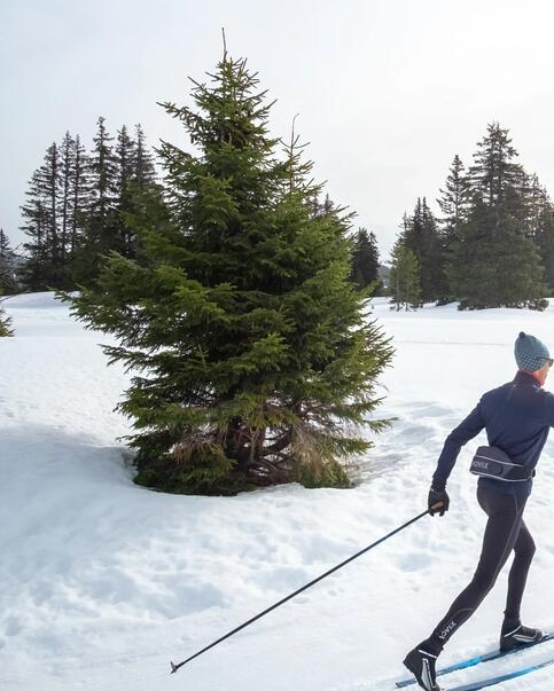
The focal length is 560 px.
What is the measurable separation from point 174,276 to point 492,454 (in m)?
4.04

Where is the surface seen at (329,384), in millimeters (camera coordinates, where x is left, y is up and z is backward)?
(-685, -502, -7365)

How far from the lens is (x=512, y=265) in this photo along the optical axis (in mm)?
40297

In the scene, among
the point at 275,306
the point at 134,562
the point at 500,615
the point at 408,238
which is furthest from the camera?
the point at 408,238

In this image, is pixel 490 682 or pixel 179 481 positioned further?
pixel 179 481

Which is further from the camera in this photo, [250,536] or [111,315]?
[111,315]

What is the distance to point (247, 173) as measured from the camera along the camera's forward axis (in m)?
7.28

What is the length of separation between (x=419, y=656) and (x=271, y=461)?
15.6ft

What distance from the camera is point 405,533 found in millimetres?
6366

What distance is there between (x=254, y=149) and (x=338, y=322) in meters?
2.60

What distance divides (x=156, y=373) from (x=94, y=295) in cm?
131

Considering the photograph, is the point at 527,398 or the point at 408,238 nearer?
the point at 527,398

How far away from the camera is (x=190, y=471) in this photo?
724 cm

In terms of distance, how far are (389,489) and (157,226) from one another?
4802 millimetres

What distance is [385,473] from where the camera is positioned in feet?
27.8

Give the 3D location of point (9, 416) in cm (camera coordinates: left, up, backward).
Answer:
(452, -120, -954)

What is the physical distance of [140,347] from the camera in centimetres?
743

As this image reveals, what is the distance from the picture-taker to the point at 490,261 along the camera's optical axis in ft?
134

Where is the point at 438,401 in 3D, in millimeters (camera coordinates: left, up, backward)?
(-3524, -1214, -12377)

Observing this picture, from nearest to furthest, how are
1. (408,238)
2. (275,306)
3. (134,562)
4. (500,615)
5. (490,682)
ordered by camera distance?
(490,682) → (500,615) → (134,562) → (275,306) → (408,238)

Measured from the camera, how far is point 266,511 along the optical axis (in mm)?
6695

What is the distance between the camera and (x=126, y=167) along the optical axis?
48.4 metres

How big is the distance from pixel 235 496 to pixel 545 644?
392 centimetres
